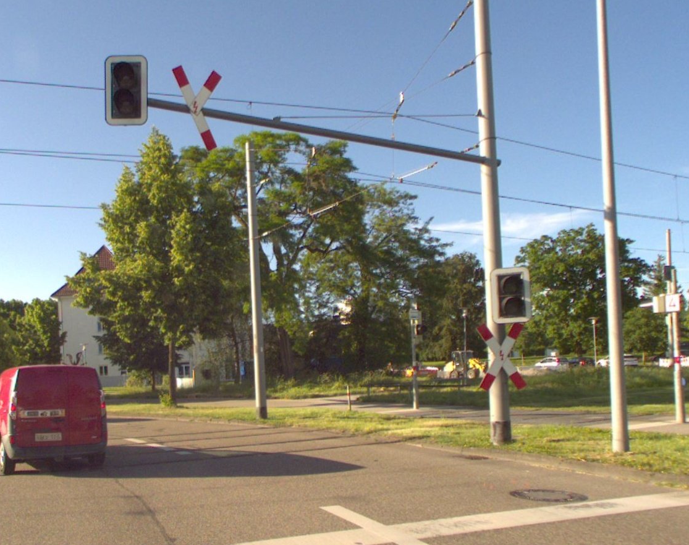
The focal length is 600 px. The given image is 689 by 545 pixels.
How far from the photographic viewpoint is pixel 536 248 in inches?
3125

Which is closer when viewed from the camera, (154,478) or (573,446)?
(154,478)

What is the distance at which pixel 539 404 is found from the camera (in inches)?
867

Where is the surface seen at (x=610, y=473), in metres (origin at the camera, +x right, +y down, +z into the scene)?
(3.46, 2.74, 9.09)

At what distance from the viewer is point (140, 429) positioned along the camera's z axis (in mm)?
15602

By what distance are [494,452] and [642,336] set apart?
213 feet

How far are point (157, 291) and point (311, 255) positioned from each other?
16872 mm

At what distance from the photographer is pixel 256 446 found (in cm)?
1179

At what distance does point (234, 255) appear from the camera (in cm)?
2407

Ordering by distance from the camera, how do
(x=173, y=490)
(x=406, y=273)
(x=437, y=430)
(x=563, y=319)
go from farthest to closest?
(x=563, y=319) > (x=406, y=273) > (x=437, y=430) > (x=173, y=490)

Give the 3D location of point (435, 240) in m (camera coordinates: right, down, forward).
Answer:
(5.28, -1.80, 42.07)

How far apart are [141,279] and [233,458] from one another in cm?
1296

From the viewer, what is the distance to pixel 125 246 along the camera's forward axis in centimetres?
2369

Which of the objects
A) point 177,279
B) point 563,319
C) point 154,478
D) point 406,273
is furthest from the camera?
point 563,319

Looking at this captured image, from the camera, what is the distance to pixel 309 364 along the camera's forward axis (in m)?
42.7

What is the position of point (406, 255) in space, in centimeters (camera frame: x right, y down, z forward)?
(323, -89, 3821)

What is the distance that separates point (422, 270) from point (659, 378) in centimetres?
1385

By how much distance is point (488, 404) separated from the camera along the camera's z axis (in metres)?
22.6

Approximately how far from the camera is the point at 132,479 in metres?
8.00

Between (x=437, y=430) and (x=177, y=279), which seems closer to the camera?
(x=437, y=430)

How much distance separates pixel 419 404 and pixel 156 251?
446 inches

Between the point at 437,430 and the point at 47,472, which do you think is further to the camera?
the point at 437,430

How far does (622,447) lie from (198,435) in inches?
333
